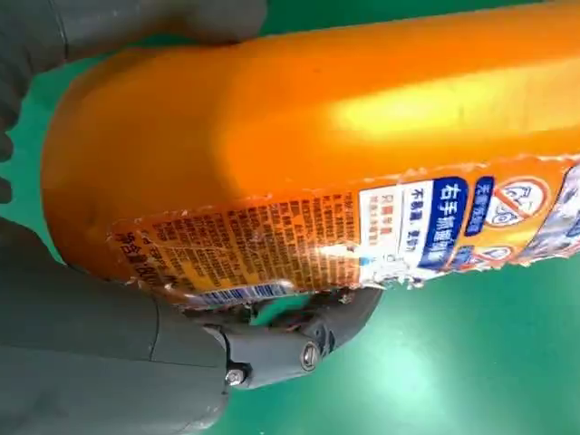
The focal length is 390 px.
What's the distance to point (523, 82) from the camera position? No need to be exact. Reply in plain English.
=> Point (523, 82) has a depth from the camera of 0.10 meters.
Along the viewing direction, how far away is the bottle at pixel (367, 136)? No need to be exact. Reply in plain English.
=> The range from the camera to the bottle at pixel (367, 136) is 0.10 meters.
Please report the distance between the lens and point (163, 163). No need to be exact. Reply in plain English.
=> The z-distance from the camera to point (163, 163) is 0.11 meters.
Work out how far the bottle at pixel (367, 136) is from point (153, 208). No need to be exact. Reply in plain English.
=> The distance of the bottle at pixel (367, 136) from point (153, 208) is about 0.06 meters.
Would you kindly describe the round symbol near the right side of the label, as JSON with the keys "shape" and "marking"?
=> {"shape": "circle", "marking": "red ring with a diagonal bar across a drawing"}
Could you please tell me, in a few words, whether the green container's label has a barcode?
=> The container is orange; yes, it does.
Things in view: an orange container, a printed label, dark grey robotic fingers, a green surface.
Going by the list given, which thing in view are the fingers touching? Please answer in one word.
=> Container
